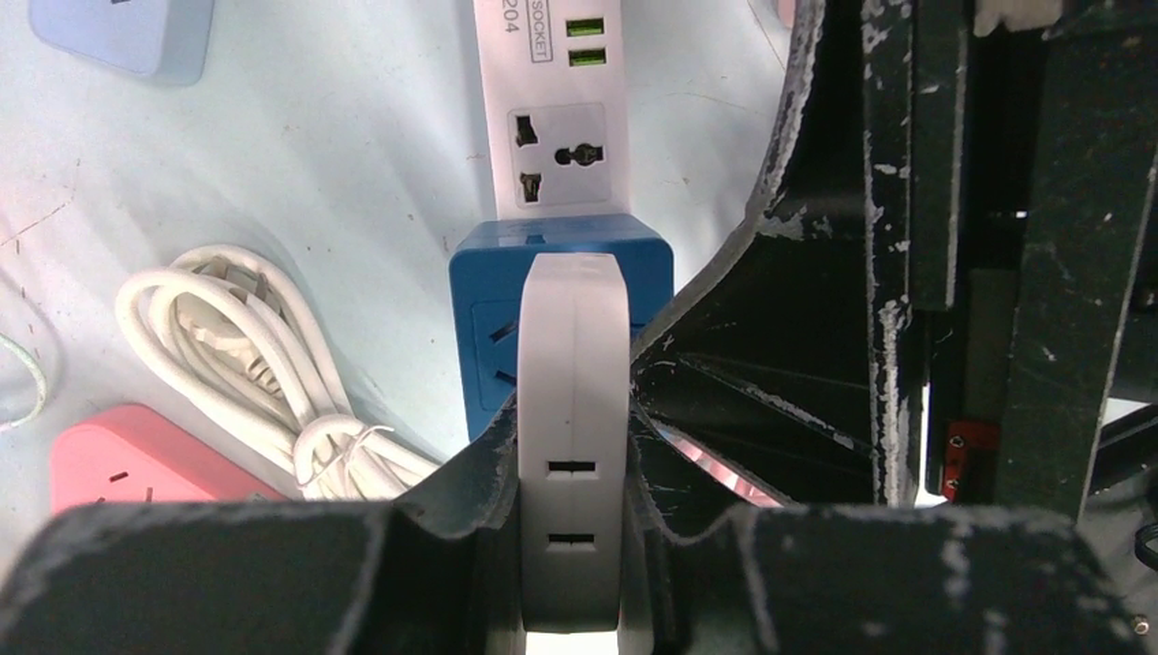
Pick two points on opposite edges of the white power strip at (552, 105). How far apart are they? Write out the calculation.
Real size ≈ 4.7 cm
Opposite edges: (487, 110), (624, 101)
Apparent size = sqrt((624 - 487)^2 + (110 - 101)^2) = 137 px
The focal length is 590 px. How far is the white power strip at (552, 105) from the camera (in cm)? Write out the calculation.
Distance = focal length * real size / apparent size = 590 * 4.7 / 137 = 20.2 cm
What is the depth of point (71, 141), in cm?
23.1
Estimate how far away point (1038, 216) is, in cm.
6.6
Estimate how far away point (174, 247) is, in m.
0.242
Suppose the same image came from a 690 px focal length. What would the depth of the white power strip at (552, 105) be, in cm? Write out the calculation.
Distance = focal length * real size / apparent size = 690 * 4.7 / 137 = 23.7 cm
